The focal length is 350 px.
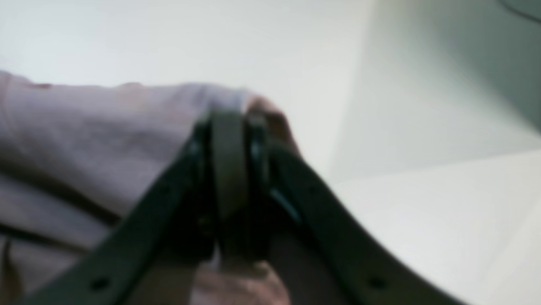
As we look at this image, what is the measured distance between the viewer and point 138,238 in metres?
0.07

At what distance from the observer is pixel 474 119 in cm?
28.4

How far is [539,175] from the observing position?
280 mm

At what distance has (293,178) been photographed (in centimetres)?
8.7

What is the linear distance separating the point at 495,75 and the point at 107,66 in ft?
0.99

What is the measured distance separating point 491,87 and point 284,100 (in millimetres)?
171

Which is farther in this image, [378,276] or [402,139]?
[402,139]

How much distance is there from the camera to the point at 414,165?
26.1cm

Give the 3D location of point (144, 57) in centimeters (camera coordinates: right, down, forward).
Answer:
(-8.9, -6.7, 24.5)

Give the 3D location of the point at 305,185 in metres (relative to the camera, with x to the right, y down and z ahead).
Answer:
(0.008, 0.008, 0.085)

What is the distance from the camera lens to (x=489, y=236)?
256 millimetres

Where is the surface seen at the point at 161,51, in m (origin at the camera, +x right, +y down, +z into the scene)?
(-0.078, -0.072, 0.249)

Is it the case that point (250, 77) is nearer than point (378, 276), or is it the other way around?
point (378, 276)

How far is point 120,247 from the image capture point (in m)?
0.07

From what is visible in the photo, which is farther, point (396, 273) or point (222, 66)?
point (222, 66)

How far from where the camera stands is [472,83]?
295 millimetres

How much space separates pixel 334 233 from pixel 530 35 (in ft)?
1.14

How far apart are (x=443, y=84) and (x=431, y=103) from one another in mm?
21

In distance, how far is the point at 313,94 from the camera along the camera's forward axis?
263 mm

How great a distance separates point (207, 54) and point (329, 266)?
0.22 meters

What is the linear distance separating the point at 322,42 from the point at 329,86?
38 millimetres
